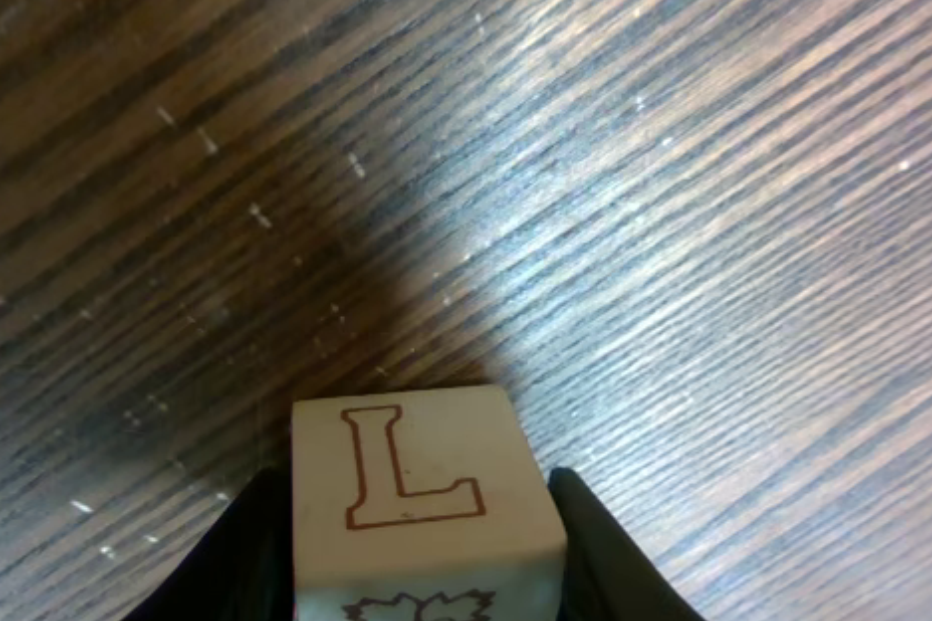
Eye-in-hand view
1. Fingertips to the pale wooden cube located at (429, 528): how far?
0.8 inches
